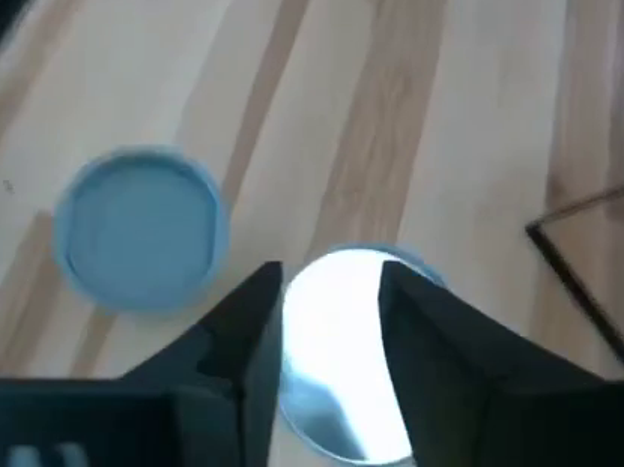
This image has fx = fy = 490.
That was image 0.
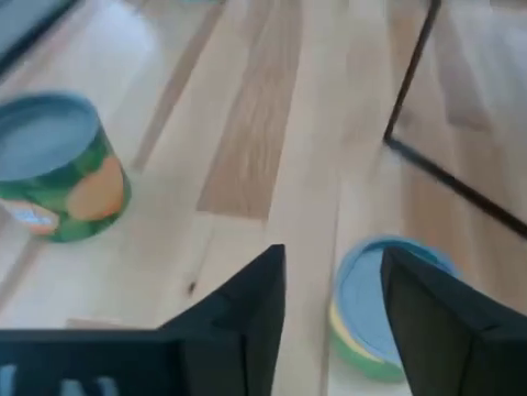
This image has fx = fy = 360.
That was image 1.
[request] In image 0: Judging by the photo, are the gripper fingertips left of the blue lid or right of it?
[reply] Right.
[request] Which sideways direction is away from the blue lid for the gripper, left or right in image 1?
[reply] Left.
